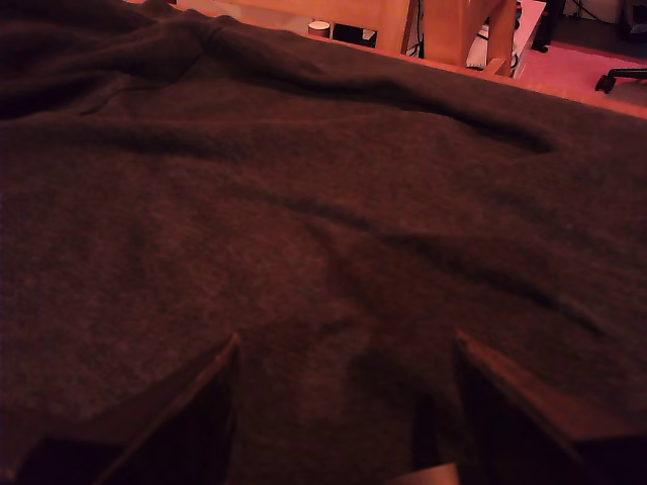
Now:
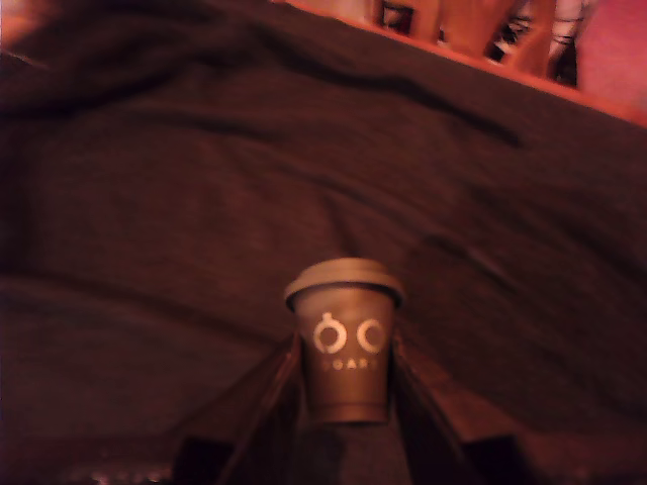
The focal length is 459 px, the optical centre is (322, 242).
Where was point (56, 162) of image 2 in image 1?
out of view
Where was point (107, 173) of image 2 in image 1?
out of view
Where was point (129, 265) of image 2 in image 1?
out of view
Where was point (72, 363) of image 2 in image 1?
out of view
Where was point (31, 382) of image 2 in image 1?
out of view
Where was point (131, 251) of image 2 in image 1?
out of view
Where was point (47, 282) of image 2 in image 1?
out of view
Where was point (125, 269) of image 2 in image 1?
out of view
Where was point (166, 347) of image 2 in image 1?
out of view
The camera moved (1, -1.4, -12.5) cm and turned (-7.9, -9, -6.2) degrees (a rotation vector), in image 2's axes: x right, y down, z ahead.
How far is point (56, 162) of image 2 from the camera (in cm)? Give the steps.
In image 1: out of view, so can't triangulate
Depth ≈ 36.8 cm
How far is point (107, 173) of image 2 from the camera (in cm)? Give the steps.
In image 1: out of view, so can't triangulate
Depth ≈ 36.5 cm
